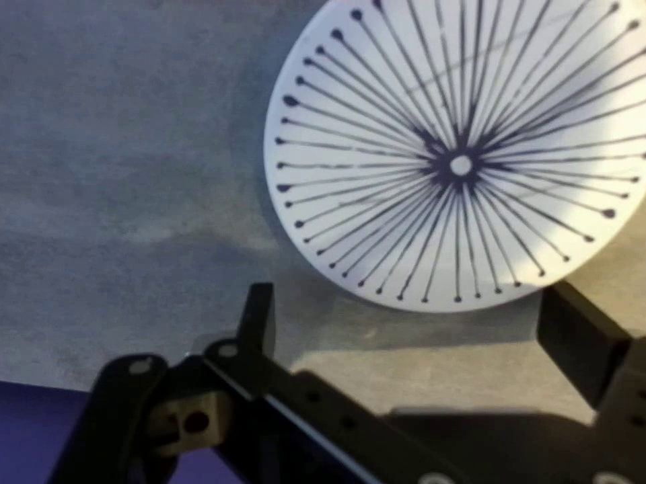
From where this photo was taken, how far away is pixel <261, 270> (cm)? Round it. Roughly 16 centimetres
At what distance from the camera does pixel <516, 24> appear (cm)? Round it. Roughly 11 centimetres
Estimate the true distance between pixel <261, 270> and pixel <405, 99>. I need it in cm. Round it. Roughly 7 centimetres
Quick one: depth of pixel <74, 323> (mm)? Roughly 180 millimetres
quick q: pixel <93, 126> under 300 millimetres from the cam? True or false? True
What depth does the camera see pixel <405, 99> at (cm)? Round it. Roughly 12 centimetres
